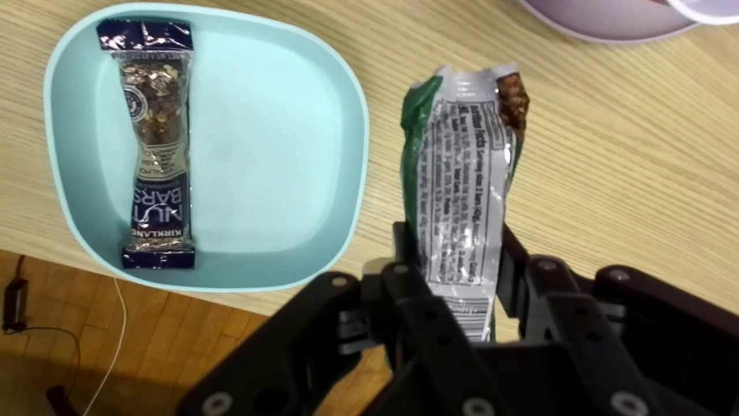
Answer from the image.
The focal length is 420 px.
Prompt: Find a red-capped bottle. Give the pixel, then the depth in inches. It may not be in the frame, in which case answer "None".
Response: None

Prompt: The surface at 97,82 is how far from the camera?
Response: 10.2 in

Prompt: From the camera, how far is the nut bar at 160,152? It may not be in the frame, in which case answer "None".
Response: 10.4 in

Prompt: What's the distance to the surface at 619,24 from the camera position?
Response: 11.4 in

